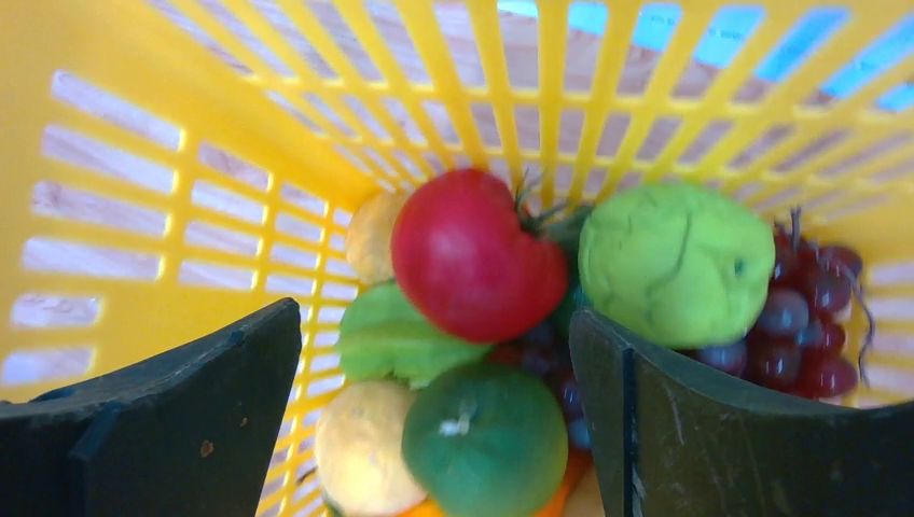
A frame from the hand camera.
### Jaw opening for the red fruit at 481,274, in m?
around 0.077 m

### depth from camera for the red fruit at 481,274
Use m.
around 0.180 m

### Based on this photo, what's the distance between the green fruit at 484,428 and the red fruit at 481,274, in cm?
around 6.5 cm

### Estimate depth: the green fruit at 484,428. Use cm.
around 19.1 cm

